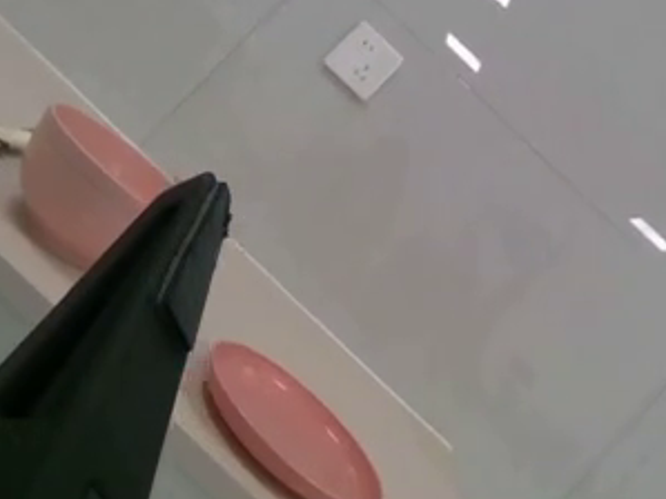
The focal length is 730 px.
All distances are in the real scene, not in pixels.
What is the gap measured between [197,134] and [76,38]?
23.5 cm

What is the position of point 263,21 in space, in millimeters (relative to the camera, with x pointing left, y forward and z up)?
(101, 1106, 342)

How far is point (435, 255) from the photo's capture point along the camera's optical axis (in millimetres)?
1062

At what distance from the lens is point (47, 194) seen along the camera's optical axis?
540mm

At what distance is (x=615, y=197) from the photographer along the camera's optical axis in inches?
40.24

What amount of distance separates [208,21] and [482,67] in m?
0.417

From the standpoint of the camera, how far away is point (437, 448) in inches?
38.04

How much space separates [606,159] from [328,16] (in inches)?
18.41

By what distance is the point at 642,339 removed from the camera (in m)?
1.017

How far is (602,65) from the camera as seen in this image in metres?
1.025

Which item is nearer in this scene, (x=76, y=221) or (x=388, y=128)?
(x=76, y=221)

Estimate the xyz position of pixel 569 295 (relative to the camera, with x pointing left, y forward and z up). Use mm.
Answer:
(-346, 1033, -69)

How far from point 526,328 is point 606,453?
216 mm

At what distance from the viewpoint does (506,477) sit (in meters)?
1.047

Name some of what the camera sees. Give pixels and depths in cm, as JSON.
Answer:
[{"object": "bowl", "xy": [81, 177], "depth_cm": 52.2}, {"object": "plate", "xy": [292, 431], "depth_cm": 59.8}]

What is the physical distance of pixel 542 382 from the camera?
1039mm

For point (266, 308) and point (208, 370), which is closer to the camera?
point (208, 370)

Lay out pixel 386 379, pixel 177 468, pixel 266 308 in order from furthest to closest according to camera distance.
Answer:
1. pixel 386 379
2. pixel 266 308
3. pixel 177 468
